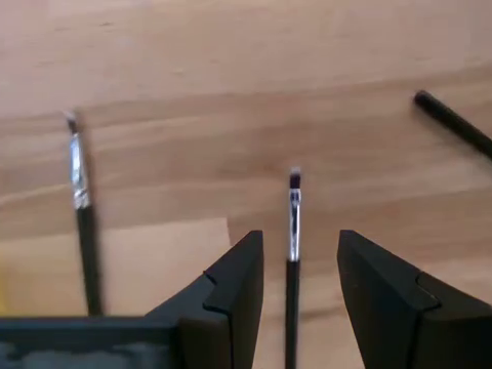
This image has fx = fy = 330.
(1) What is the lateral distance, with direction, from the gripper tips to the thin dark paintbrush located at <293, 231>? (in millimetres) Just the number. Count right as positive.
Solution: -2
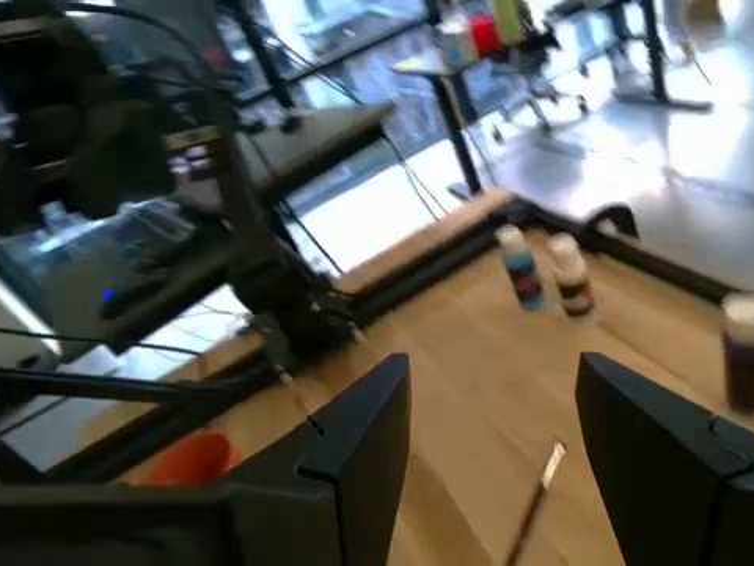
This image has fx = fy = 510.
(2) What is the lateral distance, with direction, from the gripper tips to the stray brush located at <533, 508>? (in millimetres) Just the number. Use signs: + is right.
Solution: 53
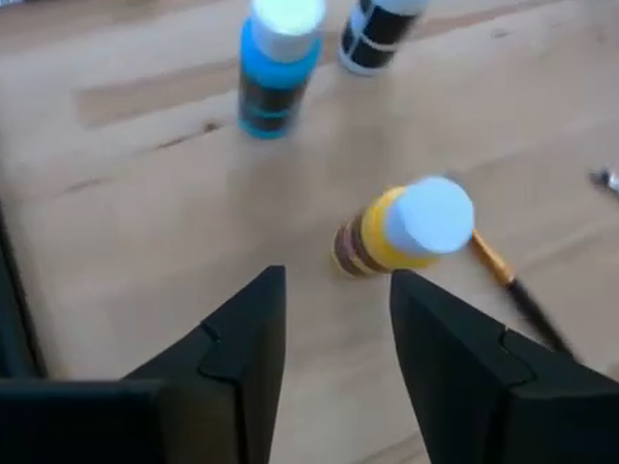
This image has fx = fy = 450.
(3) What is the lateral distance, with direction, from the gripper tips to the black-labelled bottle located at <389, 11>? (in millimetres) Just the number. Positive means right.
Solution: 33
